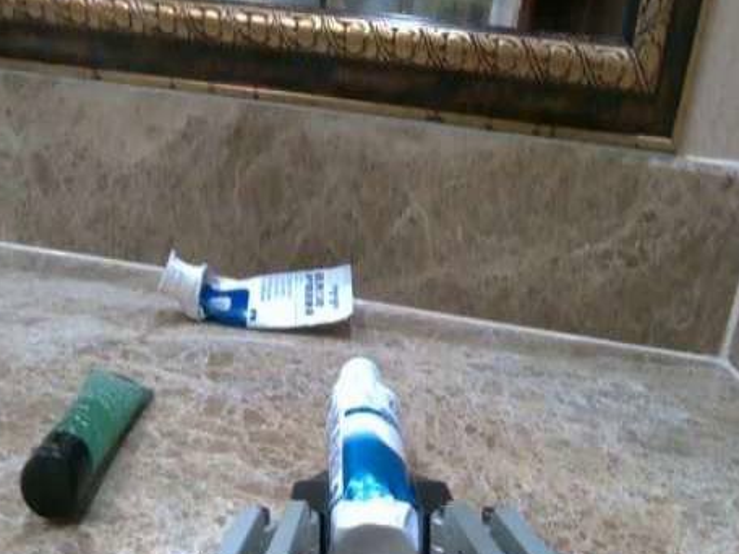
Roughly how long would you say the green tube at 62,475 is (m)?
At full length, the green tube at 62,475 measures close to 0.079 metres.
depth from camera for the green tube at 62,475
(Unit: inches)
The camera sees the green tube at 62,475 at a depth of 9.1 inches.
